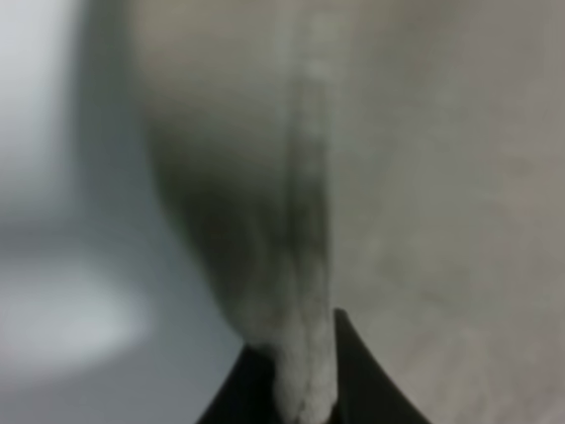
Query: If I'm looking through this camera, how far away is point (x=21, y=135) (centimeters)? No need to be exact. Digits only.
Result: 11
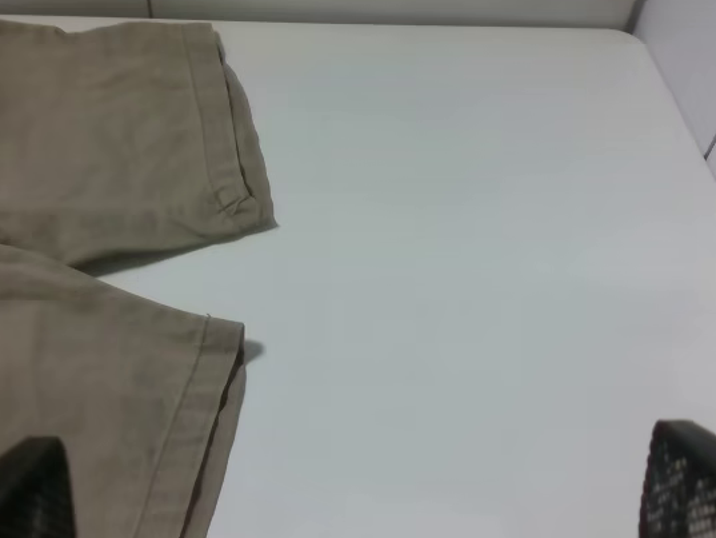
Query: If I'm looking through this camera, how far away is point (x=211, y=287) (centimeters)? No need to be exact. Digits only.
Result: 47
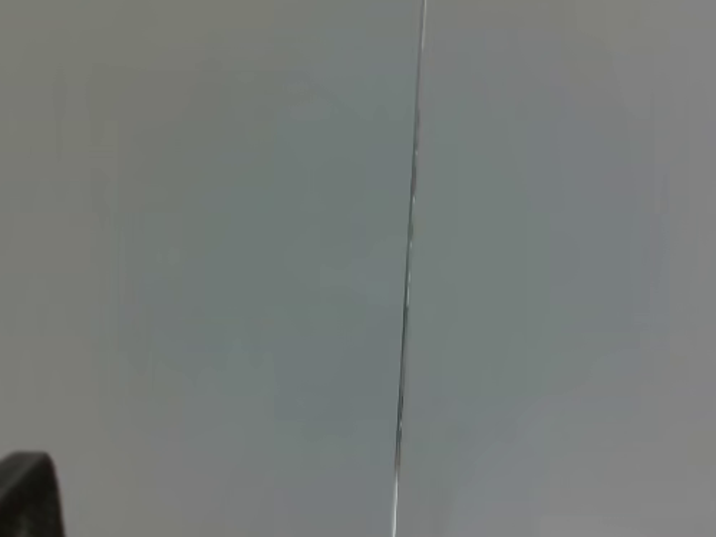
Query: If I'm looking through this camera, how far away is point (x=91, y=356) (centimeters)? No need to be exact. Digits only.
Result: 60
